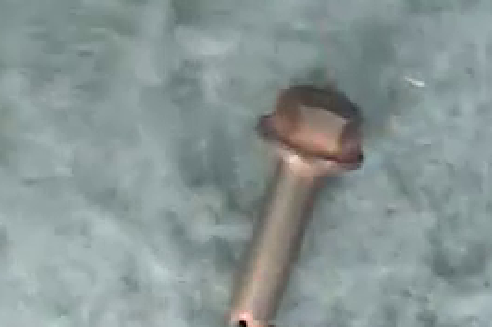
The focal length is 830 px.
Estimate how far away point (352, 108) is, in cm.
14.1
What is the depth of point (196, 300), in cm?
15.5
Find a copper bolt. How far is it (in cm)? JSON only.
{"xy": [311, 130], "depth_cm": 14.0}
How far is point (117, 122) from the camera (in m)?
0.14
